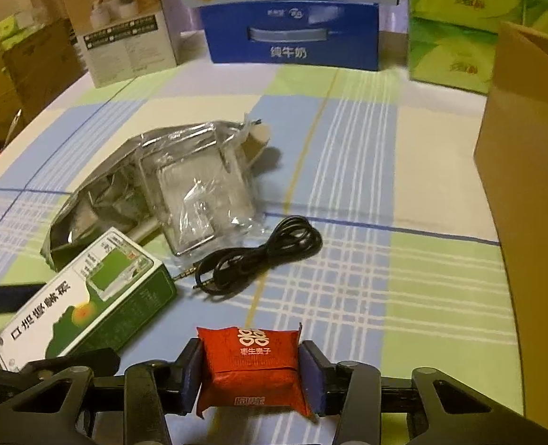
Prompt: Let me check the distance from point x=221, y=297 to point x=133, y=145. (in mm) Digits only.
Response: 118

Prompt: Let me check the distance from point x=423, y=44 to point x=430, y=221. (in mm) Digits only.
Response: 240

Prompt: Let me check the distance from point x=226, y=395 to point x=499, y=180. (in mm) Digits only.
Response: 225

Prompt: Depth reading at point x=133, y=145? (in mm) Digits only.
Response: 222

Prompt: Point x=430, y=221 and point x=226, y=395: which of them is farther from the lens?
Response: point x=430, y=221

